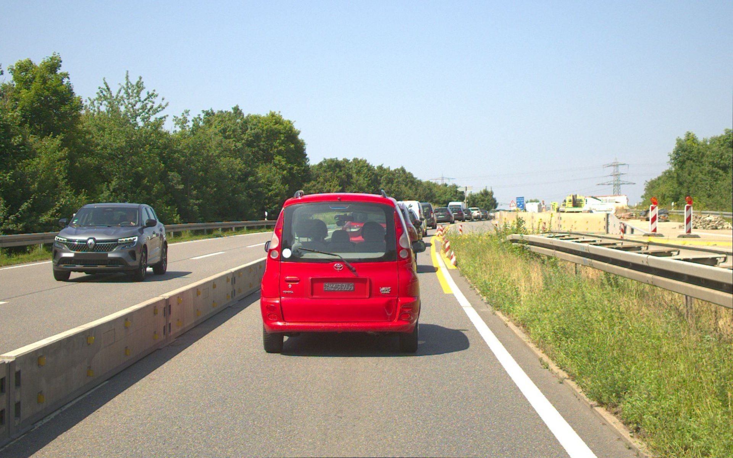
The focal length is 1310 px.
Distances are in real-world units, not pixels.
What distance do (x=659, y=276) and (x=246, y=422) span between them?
536 cm

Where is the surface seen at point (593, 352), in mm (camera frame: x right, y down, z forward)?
(2013, 1118, 11499)

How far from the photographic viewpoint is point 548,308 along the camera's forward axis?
52.1ft

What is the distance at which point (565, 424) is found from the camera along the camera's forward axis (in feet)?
30.1

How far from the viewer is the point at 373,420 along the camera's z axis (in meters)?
9.43

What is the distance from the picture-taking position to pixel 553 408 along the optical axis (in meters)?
9.93

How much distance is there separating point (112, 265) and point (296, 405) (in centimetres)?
1776

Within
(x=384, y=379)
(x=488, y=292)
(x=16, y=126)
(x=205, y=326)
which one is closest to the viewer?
(x=384, y=379)

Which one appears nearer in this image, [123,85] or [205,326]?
[205,326]

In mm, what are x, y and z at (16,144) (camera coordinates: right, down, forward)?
(-12179, -2794, 45777)

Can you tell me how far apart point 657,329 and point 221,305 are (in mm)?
7758

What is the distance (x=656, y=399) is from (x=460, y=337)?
23.1 ft

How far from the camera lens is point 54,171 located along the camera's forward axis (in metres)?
49.3

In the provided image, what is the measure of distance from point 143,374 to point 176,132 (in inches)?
2173

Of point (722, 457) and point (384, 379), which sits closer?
point (722, 457)

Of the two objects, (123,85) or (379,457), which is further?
(123,85)

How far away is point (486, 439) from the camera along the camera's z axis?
860cm

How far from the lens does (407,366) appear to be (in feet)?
41.6

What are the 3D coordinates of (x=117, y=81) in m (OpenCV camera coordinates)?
(-12.00, -6.92, 63.65)

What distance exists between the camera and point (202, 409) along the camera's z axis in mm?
9883

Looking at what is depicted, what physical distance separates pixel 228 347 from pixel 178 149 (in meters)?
62.4

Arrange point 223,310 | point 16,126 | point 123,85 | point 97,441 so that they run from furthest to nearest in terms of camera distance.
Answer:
1. point 123,85
2. point 16,126
3. point 223,310
4. point 97,441

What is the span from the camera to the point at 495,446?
840cm
